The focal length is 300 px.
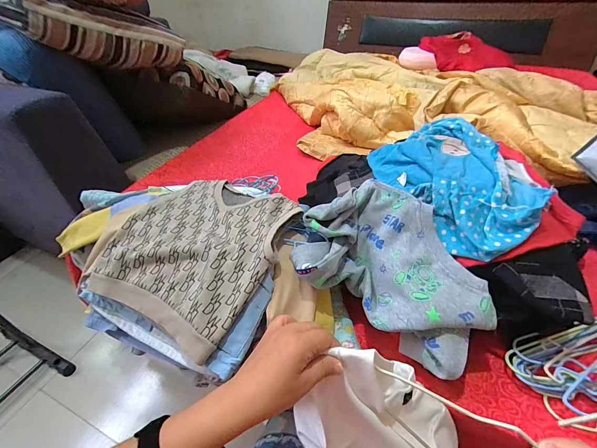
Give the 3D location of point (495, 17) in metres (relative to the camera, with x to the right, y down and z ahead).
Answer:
(1.186, -1.243, 1.778)

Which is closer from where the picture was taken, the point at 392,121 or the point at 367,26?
the point at 392,121

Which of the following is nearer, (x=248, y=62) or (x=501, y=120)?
(x=501, y=120)

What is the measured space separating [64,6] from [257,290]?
101.0cm

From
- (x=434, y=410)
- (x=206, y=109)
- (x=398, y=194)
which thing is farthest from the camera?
(x=206, y=109)

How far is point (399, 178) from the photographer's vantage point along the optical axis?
0.55 m

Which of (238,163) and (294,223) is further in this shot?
(238,163)

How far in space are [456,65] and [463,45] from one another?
0.631 ft

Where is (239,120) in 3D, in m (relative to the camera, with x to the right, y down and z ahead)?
(-0.264, -0.463, 1.319)

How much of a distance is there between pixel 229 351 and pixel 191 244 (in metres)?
0.18

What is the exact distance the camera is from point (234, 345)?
0.42 meters

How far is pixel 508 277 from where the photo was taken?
1.437 feet

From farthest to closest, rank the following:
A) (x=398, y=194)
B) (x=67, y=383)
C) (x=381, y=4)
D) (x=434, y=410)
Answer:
(x=381, y=4) → (x=67, y=383) → (x=398, y=194) → (x=434, y=410)

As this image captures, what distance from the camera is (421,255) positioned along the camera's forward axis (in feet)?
1.55

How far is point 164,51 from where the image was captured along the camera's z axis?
107.6 cm

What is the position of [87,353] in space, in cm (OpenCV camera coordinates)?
(-72.4, 44.2, 101.5)

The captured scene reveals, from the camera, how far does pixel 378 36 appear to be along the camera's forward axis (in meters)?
2.09

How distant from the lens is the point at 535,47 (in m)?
1.73

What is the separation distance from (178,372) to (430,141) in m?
1.04

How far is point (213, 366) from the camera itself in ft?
1.37

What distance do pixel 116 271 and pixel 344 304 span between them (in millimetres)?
397

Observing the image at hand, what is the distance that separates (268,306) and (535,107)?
4.563 feet

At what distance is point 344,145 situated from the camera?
1014 mm
